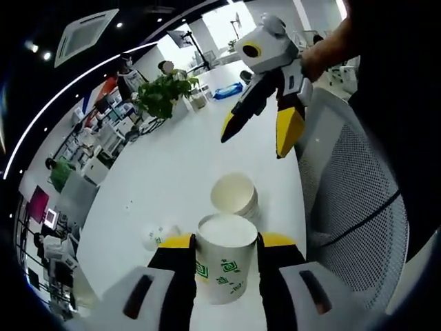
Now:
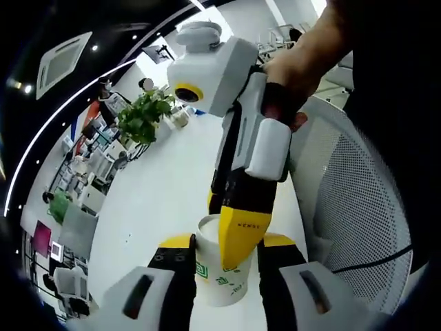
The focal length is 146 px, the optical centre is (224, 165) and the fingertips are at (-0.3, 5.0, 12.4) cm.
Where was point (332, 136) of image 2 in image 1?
[337, 124]
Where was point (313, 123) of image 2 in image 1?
[322, 113]
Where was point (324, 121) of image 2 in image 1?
[331, 110]
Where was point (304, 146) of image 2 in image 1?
[312, 134]
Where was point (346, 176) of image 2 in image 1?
[348, 163]
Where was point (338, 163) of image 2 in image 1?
[342, 151]
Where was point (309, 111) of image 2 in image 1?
[319, 101]
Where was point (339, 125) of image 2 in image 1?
[344, 115]
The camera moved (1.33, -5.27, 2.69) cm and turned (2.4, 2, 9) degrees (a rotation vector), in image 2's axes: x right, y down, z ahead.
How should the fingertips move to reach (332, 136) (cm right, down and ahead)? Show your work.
In image 1: (337, 124)
Lens distortion: too large to triangulate
Depth by eye ~ 20.9 cm
Right of the camera ~ 19.8 cm
Down from the camera ~ -5.3 cm
From the fingertips = (right, down, depth) - fingertips = (19.8, -5.3, 20.9) - (-0.3, 5.0, 12.4) = (20.1, -10.3, 8.5) cm
Between the fingers? no
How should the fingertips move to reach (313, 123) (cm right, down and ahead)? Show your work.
In image 1: (322, 113)
Lens distortion: too large to triangulate
Depth by eye ~ 24.2 cm
Right of the camera ~ 17.9 cm
Down from the camera ~ -8.4 cm
From the fingertips = (right, down, depth) - fingertips = (17.9, -8.4, 24.2) - (-0.3, 5.0, 12.4) = (18.2, -13.4, 11.8) cm
Between the fingers? no
